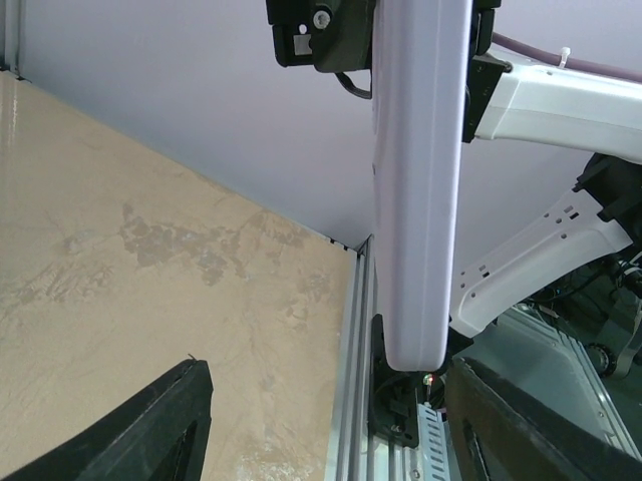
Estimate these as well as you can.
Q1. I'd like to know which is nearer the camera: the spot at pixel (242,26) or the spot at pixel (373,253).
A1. The spot at pixel (242,26)

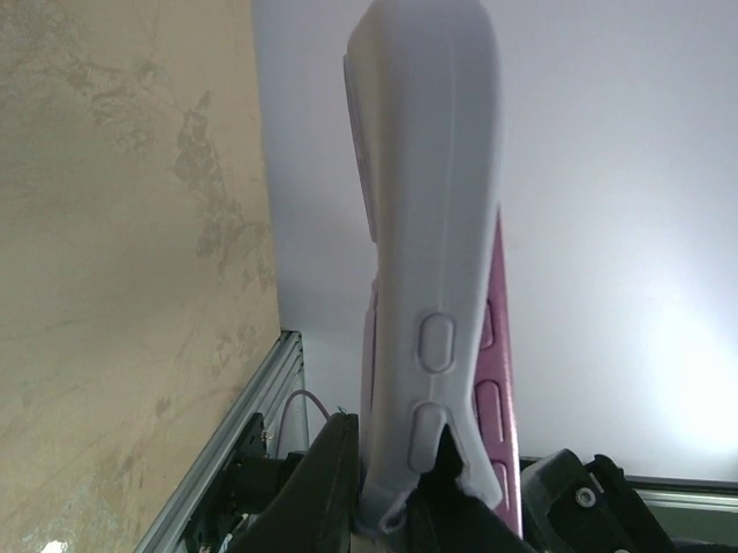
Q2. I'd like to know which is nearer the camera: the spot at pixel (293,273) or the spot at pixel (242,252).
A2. The spot at pixel (242,252)

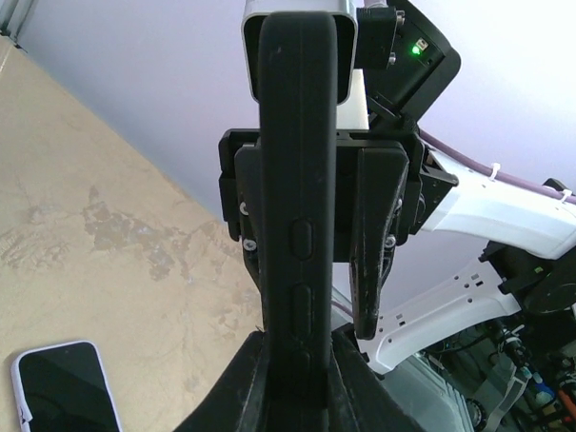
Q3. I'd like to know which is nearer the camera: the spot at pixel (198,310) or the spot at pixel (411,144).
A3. The spot at pixel (411,144)

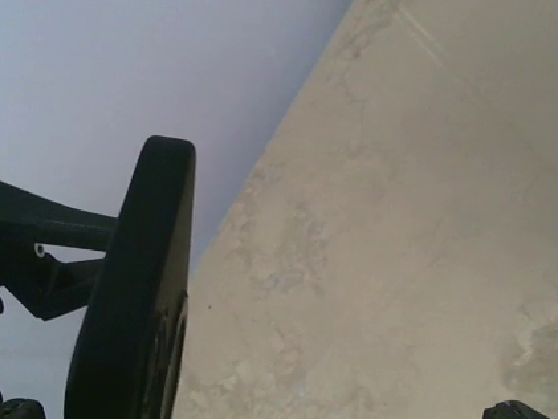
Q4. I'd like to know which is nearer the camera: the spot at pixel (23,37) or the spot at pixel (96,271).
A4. The spot at pixel (96,271)

